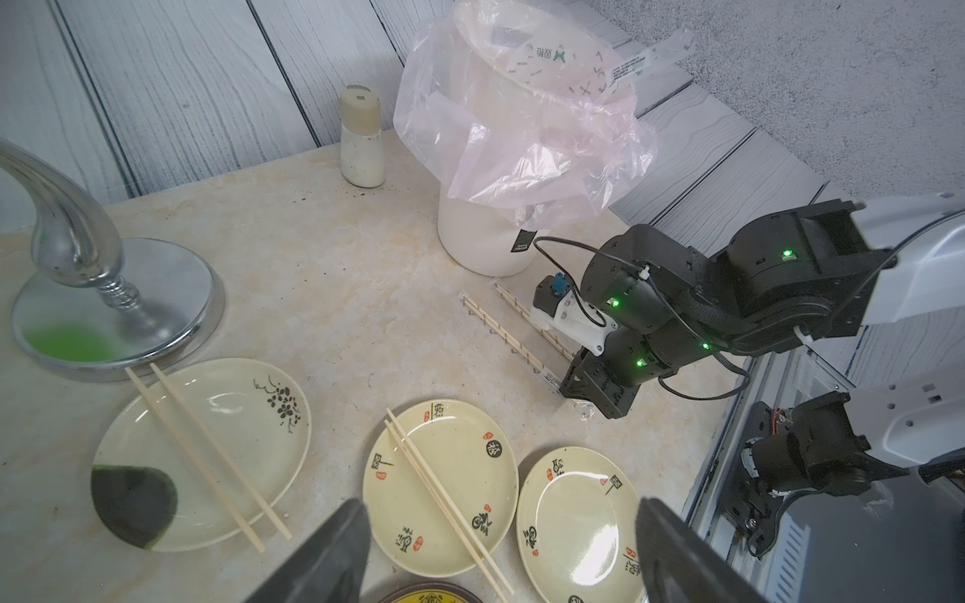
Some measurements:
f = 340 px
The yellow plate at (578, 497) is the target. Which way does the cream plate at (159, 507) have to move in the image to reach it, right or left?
right
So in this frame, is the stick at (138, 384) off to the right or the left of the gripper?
left
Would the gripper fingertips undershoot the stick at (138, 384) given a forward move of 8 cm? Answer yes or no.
Yes
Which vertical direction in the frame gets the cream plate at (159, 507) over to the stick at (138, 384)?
up
